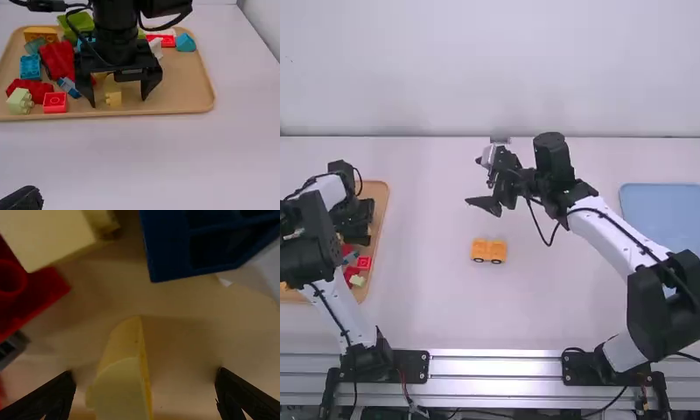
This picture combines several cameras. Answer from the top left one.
d(the yellow block at [113, 98], the spot at [181, 77]) (inches) = 5.8
d(the spot at [273, 61], the spot at [63, 29]) (inches) = 17.5
d(the spot at [48, 94], the spot at [31, 78]) (inches) = 2.6
